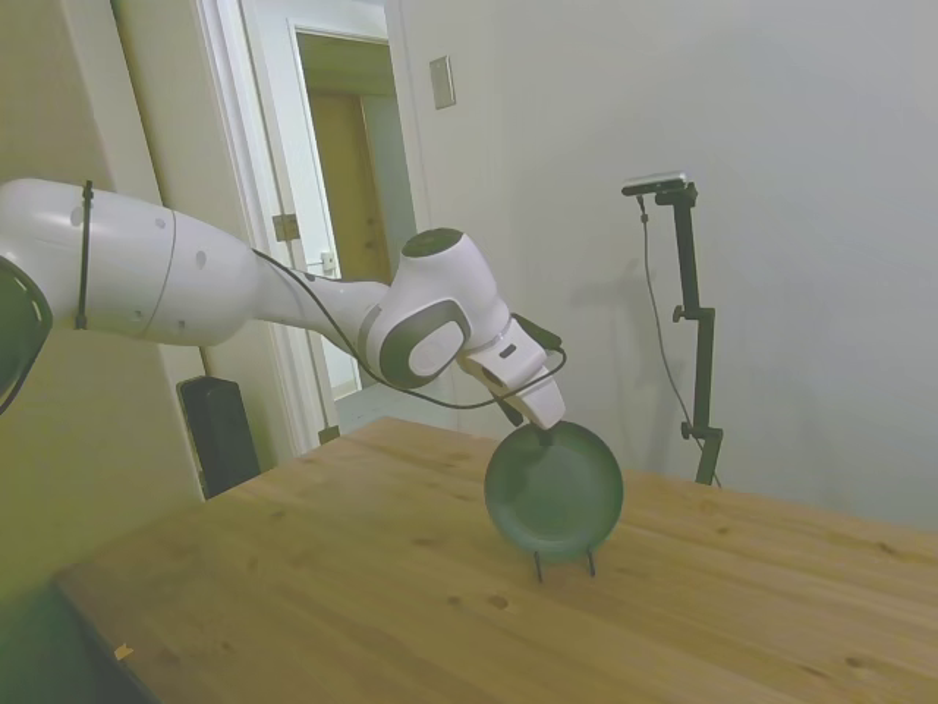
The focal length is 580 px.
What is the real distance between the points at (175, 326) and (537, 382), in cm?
37.9
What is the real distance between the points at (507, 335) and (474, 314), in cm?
6.0
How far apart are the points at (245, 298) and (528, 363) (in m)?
0.311
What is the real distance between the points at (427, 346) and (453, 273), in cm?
8.2
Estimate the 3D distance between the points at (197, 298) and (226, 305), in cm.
2.4
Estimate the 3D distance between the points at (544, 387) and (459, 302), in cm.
14.3
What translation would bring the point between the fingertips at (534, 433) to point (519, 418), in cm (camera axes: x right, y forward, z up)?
-1.9, 2.1, 1.9
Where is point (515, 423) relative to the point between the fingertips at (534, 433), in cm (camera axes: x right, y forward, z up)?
-2.6, 2.0, 1.2
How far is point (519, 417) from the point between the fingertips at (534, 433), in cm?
3.5
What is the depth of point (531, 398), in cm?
66.3
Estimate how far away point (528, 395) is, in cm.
66.2
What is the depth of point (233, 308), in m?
0.477
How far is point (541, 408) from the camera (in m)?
0.672
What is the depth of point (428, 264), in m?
0.598
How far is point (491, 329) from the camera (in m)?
0.661
